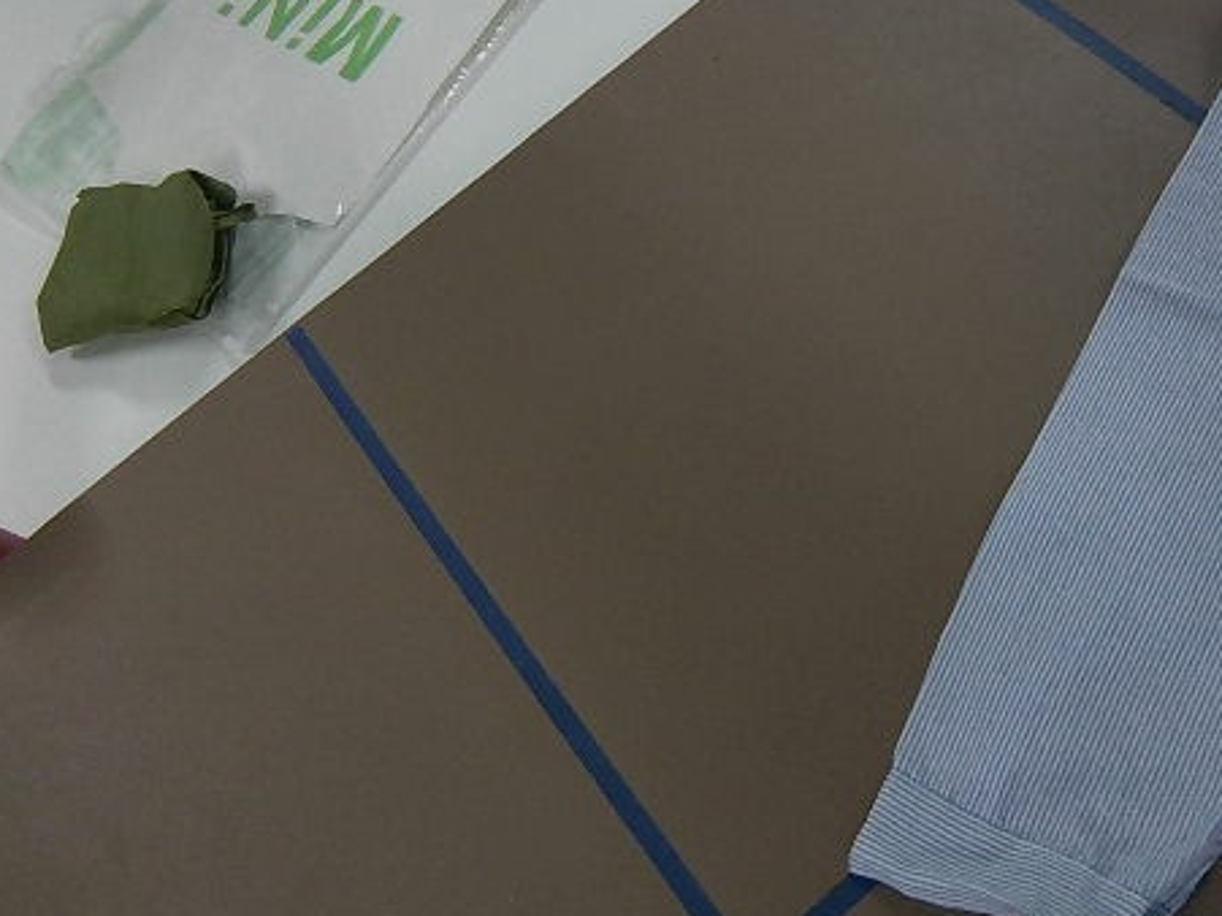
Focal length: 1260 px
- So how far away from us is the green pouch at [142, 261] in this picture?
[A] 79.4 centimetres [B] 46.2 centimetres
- A
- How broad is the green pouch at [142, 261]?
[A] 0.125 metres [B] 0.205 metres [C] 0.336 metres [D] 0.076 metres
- A
